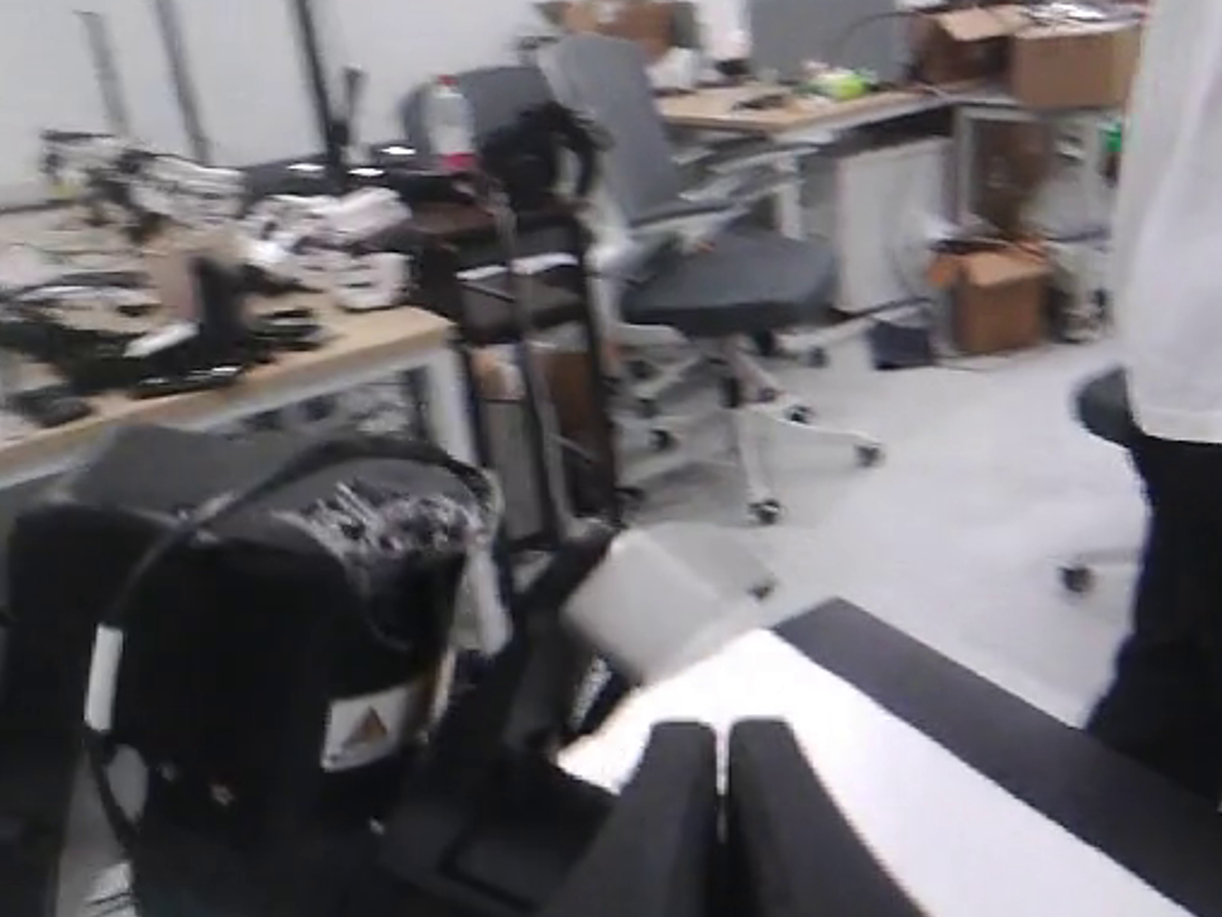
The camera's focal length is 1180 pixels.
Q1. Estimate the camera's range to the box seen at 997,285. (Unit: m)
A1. around 3.186 metres

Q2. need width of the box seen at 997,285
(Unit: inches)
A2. around 9.8 inches

